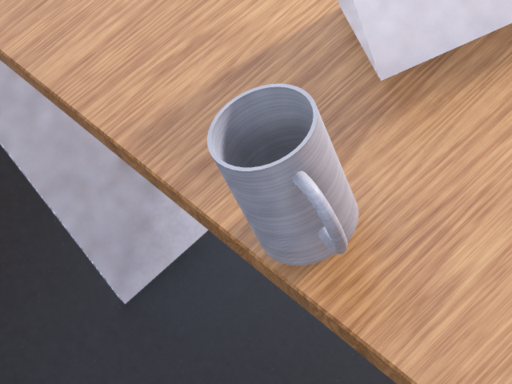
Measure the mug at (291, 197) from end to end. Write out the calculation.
Physical size ≈ 13.2 cm
Edges: (247, 90), (318, 262)
Size in pixels = √((318 - 247)² + (262 - 90)²) = 186 px
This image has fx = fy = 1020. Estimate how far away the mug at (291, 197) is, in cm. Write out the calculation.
Depth = focal length × physical size / size in pixels = 1020 × 13.2 / 186 = 72.4 cm
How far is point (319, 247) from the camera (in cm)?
71.8
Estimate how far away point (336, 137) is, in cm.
80.1
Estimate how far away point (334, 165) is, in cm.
69.4
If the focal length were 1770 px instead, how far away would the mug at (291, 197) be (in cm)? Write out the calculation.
Depth = focal length × physical size / size in pixels = 1770 × 13.2 / 186 = 125.6 cm
